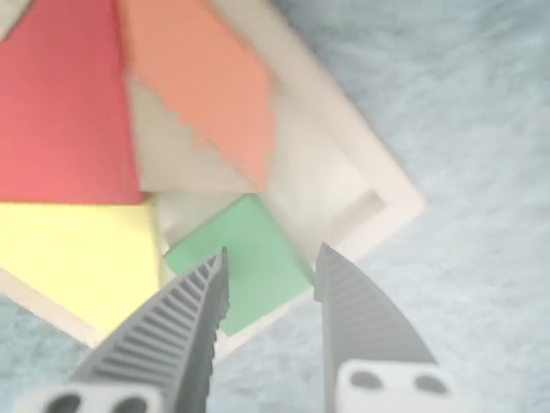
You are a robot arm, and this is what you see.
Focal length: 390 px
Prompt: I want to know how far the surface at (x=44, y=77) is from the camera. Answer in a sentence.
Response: I'd estimate 3.4 inches.

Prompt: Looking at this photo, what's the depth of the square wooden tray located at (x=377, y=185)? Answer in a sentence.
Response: That's 4.2 inches.

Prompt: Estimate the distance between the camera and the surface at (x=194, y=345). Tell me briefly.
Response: 3.3 inches from the camera.

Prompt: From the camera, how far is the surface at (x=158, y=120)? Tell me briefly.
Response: 3.7 inches.

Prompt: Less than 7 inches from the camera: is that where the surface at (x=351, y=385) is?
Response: Yep

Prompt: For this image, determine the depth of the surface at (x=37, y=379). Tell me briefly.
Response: 6.1 inches from the camera.

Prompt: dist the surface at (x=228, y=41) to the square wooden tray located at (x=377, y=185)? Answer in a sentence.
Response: That's roughly 2.1 inches.

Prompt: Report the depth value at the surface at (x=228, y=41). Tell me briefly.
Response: Estimated at 3.3 inches.

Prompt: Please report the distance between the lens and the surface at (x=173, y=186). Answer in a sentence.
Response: The camera is 4.0 inches from the surface at (x=173, y=186).

